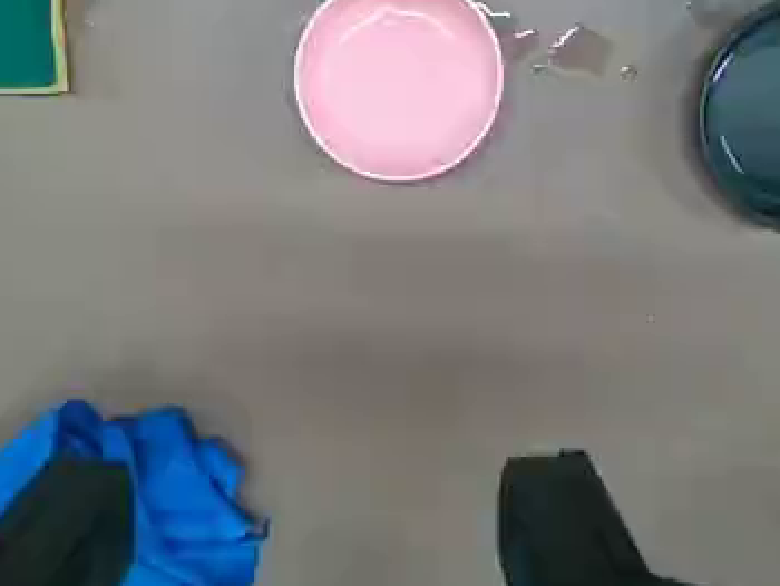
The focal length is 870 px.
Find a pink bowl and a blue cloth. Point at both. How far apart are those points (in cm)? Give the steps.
Pink bowl: pixel (397, 54), depth ~ 59.1 cm
Blue cloth: pixel (199, 547), depth ~ 63.5 cm
Offset across the image ~ 38.5 cm
Depth offset = 63.5 - 59.1 = 4.4 cm
Distance = sqrt(offset across the image**2 + depth offset**2) = sqrt(38.5**2 + 4.4**2) = 38.8 cm
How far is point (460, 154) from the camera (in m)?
0.57
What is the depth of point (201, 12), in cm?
60.5
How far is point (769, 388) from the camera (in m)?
0.64
